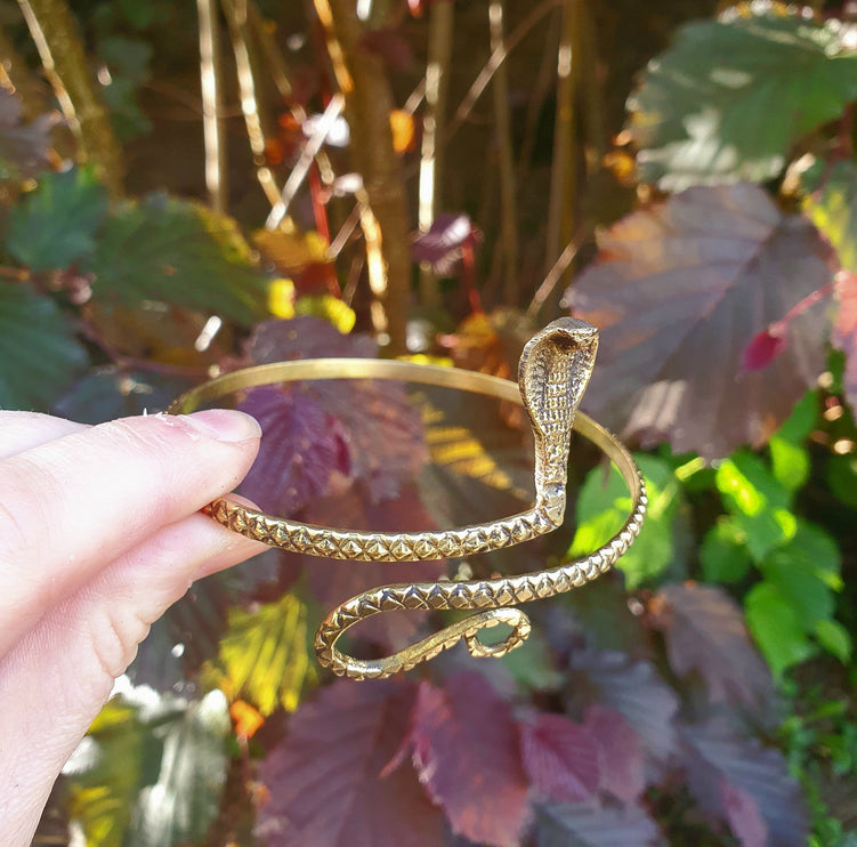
[INFO] depth of the snake head: 0.182 meters.
[INFO] spatial distance the snake head near (x=555, y=402) to the brass bangle near (x=551, y=430): 0.004 meters.
[INFO] dist the surface at (x=5, y=365) to the surface at (x=99, y=324): 0.023 meters.
[INFO] farther one between the surface at (x=115, y=514) and the surface at (x=5, y=365): The surface at (x=5, y=365).
